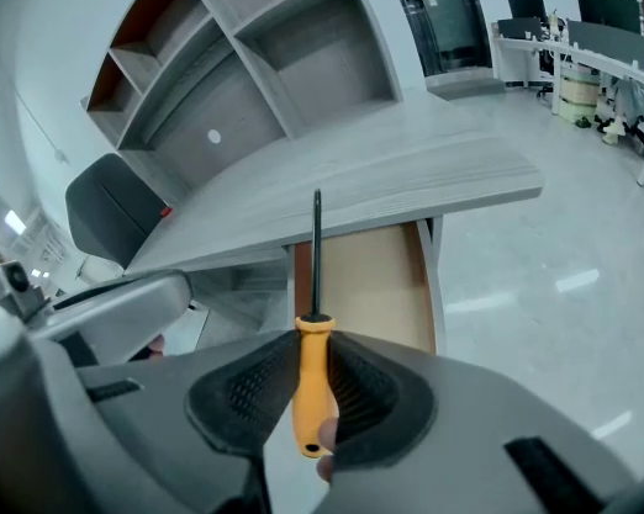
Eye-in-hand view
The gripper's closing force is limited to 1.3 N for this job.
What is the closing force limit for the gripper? The gripper's closing force is limited to 1.3 N.
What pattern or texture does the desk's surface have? Grey streaky wood grain
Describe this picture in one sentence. A gripper holds a screwdriver with an orange-yellow handle in front of a grey desk with shelves and a drawer, in an office-like room.
What's the length of the vector from the orange-handled screwdriver at (313,391) to the wooden drawer at (379,282), in mm? ~187 mm
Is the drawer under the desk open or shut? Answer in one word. Open
